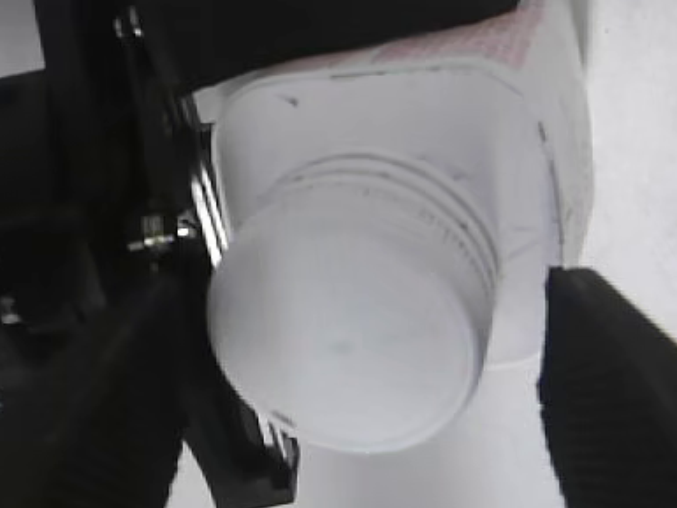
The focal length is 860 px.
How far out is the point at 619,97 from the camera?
0.706 ft

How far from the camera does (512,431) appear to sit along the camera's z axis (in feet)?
0.957

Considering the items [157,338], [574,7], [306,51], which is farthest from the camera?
[574,7]

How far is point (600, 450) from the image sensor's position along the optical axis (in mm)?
99

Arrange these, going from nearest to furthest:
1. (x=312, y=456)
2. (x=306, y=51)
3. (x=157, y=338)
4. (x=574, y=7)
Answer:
(x=157, y=338), (x=306, y=51), (x=574, y=7), (x=312, y=456)

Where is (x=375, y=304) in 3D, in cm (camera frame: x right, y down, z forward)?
(0.5, 0.7, 12.1)

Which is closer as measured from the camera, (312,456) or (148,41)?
(148,41)

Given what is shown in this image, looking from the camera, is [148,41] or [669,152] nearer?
[148,41]

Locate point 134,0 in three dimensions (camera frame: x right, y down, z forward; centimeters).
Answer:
(-3.9, -4.8, 16.3)

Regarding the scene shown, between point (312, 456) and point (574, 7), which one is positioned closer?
point (574, 7)

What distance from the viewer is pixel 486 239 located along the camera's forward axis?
5.26 inches

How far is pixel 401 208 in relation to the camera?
0.124 metres

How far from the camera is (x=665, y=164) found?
0.728 feet

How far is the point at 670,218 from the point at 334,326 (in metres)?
0.141

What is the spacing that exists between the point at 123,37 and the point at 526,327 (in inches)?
3.80

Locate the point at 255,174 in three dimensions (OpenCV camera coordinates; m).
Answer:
(-0.015, -0.014, 0.153)

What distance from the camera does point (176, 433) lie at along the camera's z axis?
0.396 feet

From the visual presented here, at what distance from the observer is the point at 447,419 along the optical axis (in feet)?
0.411

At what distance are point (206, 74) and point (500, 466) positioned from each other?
191 millimetres

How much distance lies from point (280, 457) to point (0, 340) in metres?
0.081

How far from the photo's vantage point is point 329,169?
5.25 inches

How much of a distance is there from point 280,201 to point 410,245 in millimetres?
21

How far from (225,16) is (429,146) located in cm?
5.3
